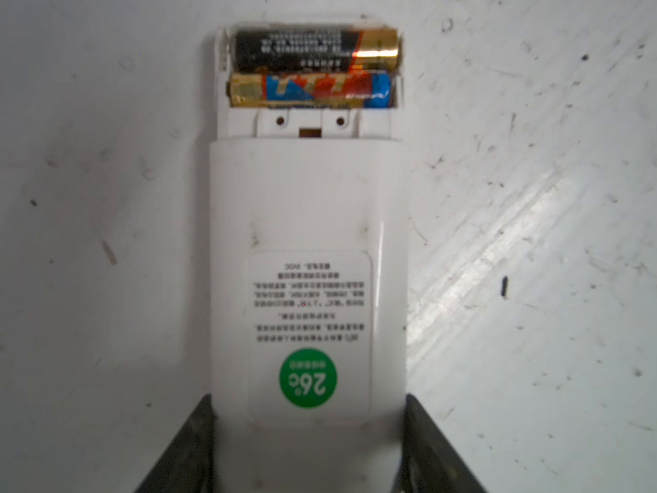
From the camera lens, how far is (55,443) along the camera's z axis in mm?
108

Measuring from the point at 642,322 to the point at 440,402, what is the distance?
0.067m

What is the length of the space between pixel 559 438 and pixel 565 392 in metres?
0.015

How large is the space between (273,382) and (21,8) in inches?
5.05

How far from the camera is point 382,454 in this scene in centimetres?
8.7

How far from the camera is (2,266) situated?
97mm

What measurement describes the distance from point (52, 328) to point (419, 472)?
121 mm

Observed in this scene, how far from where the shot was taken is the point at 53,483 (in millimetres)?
111

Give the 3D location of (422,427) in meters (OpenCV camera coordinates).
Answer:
(0.023, 0.042, 0.082)

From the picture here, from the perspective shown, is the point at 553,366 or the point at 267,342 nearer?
the point at 267,342

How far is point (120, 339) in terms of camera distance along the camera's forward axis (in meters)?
0.103

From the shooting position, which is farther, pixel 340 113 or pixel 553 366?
pixel 553 366

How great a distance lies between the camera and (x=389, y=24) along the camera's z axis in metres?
0.090

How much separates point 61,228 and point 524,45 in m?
0.153

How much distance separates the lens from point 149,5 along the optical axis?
0.283ft

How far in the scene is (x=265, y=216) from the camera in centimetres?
8.1

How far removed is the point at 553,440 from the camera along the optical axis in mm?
112

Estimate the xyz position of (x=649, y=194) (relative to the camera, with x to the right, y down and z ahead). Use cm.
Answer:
(9.6, -1.5, 10.0)

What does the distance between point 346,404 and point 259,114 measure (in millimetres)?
75

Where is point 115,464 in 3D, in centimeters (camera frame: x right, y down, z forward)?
(-7.7, 7.3, 11.1)
